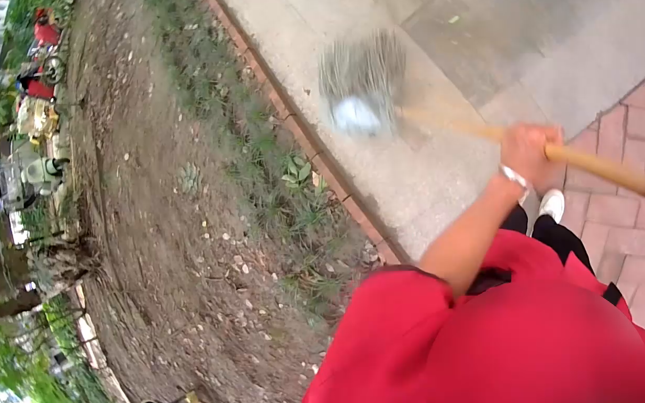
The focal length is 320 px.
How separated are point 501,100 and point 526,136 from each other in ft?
2.604

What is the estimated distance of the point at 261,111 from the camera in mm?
1499

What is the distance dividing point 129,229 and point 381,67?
7.256 feet

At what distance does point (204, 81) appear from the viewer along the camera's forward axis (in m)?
1.652

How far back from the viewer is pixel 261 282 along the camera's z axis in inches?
65.19

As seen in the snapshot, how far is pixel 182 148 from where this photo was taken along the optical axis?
5.998 feet

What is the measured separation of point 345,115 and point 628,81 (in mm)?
1110

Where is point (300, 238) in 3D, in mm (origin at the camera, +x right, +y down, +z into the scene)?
(-104, 170, 1487)

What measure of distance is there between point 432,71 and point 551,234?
73.7cm

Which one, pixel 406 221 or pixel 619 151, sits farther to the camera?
pixel 406 221

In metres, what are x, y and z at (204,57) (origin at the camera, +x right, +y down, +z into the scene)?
(-0.727, -0.810, 1.669)

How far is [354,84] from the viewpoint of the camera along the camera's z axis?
1062mm

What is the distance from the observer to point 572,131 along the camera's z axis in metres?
0.886

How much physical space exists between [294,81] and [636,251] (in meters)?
1.705

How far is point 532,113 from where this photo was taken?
950 mm

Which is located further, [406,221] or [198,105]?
[198,105]

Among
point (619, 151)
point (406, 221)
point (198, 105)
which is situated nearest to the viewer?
point (619, 151)

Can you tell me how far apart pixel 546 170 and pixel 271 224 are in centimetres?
130.8

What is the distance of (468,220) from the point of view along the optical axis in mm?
399

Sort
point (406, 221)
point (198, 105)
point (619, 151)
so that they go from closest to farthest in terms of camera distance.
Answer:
point (619, 151), point (406, 221), point (198, 105)

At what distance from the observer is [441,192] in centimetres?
120.3

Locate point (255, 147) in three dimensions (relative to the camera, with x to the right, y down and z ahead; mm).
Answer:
(-327, -254, 1515)
